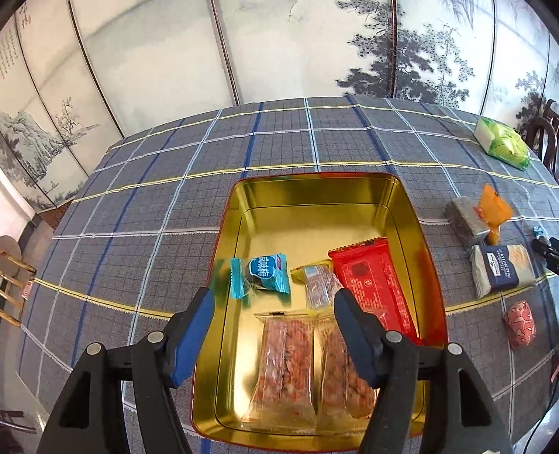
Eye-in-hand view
Prompt: Tell me which of the gold tin located at (312, 193) and the small yellow-edged packet located at (317, 283) sits nearer to the lens.
Response: the small yellow-edged packet

Prompt: Would the red packet located at (373, 283) be more than 20 inches from the camera in this shot? (yes/no)
Response: no

Prompt: Answer this for the image: point (160, 65) closer to the camera than point (113, 303)? (yes/no)
Response: no

Prompt: Looking at this photo, what's the depth of point (256, 174) in inches?
Response: around 12.4 inches

Prompt: What is the distance between the camera and point (250, 302) in inches?
Response: around 7.9 inches

Prompt: Of point (117, 156) and the blue-wrapped candy located at (259, 276), which has the smaller depth?
Response: the blue-wrapped candy located at (259, 276)

Prompt: What distance separates point (259, 392) from the camera in inches?
Response: around 5.2 inches

Prompt: Please tell me the depth of point (216, 70) as seen from the camera. I need it in inches.
Response: around 21.9 inches

